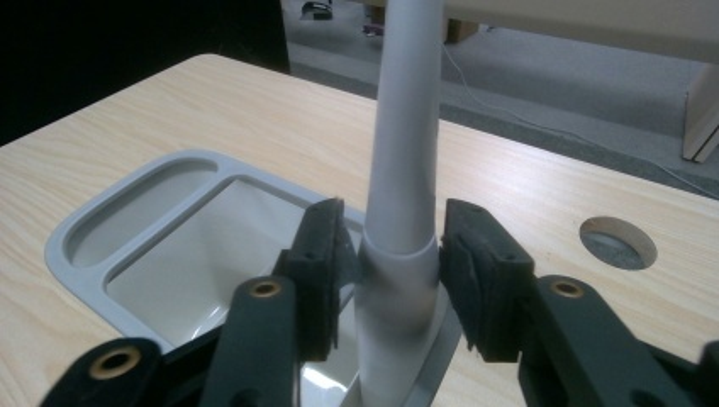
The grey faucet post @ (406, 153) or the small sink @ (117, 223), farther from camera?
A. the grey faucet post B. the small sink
B
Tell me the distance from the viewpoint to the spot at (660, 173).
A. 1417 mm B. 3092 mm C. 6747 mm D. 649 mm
A
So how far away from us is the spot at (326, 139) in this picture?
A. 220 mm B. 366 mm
B
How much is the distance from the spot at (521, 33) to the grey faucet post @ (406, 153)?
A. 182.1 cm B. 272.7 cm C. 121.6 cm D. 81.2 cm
B
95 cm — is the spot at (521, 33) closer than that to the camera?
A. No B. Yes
A
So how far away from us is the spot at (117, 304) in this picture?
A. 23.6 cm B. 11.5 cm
B
